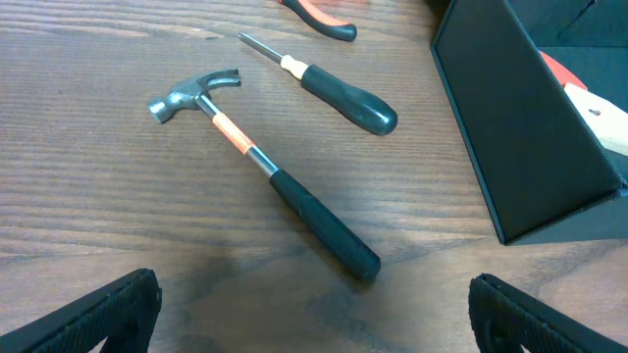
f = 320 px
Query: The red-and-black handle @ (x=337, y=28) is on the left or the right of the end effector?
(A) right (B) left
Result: A
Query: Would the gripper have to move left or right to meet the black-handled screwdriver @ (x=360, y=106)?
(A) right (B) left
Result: A
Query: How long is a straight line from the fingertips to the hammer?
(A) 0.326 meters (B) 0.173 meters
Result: B
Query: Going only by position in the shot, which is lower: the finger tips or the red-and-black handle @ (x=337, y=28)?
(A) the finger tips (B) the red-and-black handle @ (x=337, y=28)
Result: A
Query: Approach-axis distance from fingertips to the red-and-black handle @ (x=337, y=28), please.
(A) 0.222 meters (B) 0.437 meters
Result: A
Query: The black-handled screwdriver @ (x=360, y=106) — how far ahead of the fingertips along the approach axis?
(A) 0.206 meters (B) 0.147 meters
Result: B
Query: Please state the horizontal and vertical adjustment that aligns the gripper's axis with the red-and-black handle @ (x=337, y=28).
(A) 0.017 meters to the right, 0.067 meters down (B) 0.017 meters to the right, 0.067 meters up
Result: B
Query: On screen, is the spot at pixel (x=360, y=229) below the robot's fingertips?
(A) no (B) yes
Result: A
